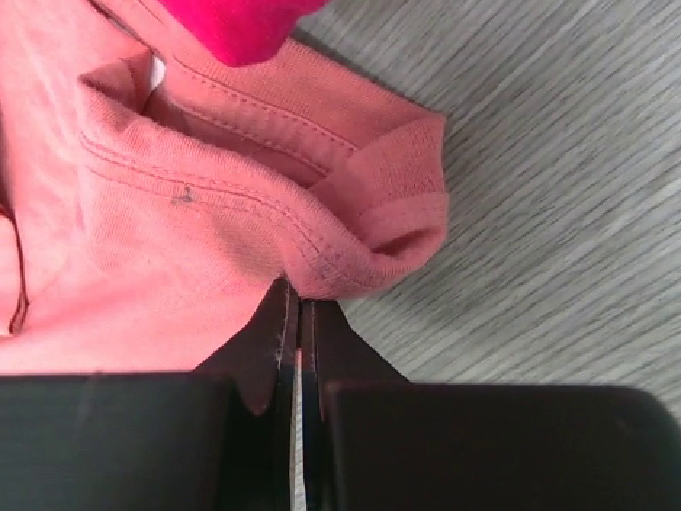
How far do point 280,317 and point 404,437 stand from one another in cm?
8.2

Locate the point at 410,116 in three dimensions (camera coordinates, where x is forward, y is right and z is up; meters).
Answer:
(0.136, 0.017, 0.033)

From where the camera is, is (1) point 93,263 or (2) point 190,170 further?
(1) point 93,263

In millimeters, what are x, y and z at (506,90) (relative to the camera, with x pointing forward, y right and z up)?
(127, 37, 37)

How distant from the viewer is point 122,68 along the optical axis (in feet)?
0.514

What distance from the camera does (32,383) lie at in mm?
34

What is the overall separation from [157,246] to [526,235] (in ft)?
0.326

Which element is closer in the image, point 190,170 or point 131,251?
point 190,170

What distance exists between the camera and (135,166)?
0.486 feet

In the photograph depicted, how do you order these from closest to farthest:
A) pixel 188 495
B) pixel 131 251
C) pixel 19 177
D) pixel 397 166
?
pixel 188 495, pixel 397 166, pixel 131 251, pixel 19 177

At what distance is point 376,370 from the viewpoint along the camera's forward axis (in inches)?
3.50

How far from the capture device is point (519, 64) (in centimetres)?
12.4

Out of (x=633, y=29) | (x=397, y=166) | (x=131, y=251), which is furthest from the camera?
(x=131, y=251)

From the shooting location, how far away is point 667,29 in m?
0.112

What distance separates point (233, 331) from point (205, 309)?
11mm

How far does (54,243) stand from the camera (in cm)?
19.6

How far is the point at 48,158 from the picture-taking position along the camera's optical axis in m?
0.185

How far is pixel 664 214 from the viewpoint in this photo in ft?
0.398

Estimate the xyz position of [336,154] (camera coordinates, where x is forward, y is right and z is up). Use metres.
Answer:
(0.146, -0.001, 0.026)

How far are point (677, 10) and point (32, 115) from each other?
0.183m

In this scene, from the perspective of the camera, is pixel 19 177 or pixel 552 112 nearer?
pixel 552 112

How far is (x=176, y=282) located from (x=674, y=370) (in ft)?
0.428
